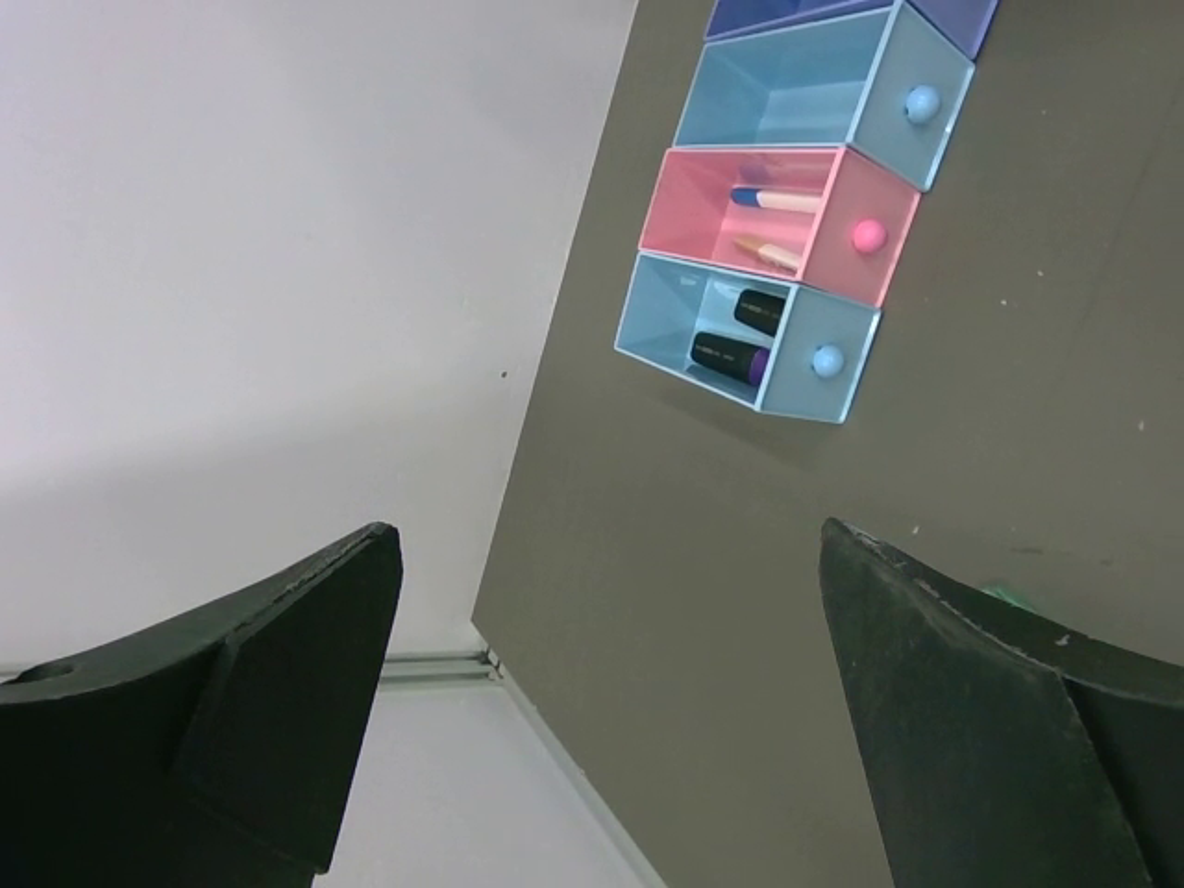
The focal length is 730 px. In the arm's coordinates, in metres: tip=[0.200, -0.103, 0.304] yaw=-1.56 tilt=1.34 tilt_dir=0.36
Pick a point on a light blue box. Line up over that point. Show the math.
Light blue box: pixel (676, 300)
Going straight down, the gripper lands at: (1174, 595)
Gap right in the picture ≈ -0.265 m
Gap up in the picture ≈ 0.239 m
Picture right, in the arm's axes = (cos(yaw), sin(yaw)) = (cos(-1.56), sin(-1.56)) = (0.011, -1.000)
Picture up, in the arm's axes = (-sin(yaw), cos(yaw)) = (1.000, 0.011)
Move = gap right × picture right + gap up × picture up = -0.265 × (0.011, -1.000) + 0.239 × (1.000, 0.011) = (0.236, 0.268) m
New position = tip + move = (0.200, -0.103) + (0.236, 0.268) = (0.436, 0.165) m
Length of the move = √(0.236² + 0.268²) = 0.357 m
Lined up before moving (within 0.02 m)? 0.357 ≥ 0.02, so no
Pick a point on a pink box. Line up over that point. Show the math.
Pink box: pixel (837, 245)
Going straight down, the gripper lands at: (1174, 595)
Gap right in the picture ≈ -0.101 m
Gap up in the picture ≈ 0.196 m
Picture right, in the arm's axes = (cos(yaw), sin(yaw)) = (cos(-1.56), sin(-1.56)) = (0.011, -1.000)
Picture up, in the arm's axes = (-sin(yaw), cos(yaw)) = (1.000, 0.011)
Move = gap right × picture right + gap up × picture up = -0.101 × (0.011, -1.000) + 0.196 × (1.000, 0.011) = (0.195, 0.103) m
New position = tip + move = (0.200, -0.103) + (0.195, 0.103) = (0.395, 0.000) m
Length of the move = √(0.195² + 0.103²) = 0.221 m
Lined up before moving (within 0.02 m)? 0.221 ≥ 0.02, so no
